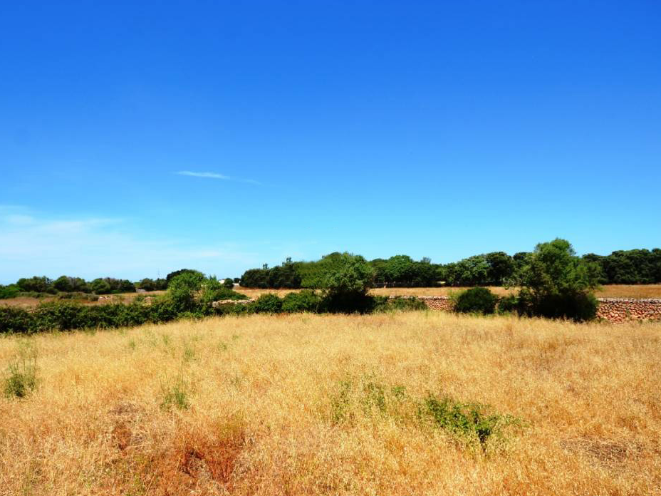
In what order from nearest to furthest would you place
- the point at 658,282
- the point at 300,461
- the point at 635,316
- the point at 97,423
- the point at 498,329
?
the point at 300,461, the point at 97,423, the point at 498,329, the point at 635,316, the point at 658,282

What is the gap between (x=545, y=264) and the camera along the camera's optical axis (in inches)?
872

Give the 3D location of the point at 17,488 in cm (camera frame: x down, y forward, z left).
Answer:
(270, 405, 351)

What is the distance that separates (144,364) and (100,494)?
6041 mm

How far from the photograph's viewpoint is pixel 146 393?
7.29 m

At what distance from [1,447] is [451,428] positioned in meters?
6.26

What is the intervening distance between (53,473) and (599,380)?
984 centimetres

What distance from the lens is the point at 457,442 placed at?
5469 mm

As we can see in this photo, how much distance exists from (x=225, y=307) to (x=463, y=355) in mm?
17211

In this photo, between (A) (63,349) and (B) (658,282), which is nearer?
(A) (63,349)

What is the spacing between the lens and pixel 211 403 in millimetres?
6460

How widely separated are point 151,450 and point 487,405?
18.0 ft

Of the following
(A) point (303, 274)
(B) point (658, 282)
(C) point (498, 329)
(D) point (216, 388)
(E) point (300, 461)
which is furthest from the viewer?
(B) point (658, 282)

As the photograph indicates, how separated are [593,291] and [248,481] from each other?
23428 millimetres

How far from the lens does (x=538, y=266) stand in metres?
22.4

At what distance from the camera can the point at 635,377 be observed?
8571 mm

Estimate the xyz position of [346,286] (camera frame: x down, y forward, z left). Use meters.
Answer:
(2.64, 25.82, -1.01)

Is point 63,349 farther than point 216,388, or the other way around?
point 63,349

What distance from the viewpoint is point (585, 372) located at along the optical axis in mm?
9335

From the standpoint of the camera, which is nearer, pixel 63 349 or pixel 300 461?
pixel 300 461

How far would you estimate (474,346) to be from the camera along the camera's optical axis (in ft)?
39.8

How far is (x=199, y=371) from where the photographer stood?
882 cm

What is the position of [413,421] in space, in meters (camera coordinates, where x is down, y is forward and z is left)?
(2.78, 6.13, -1.30)
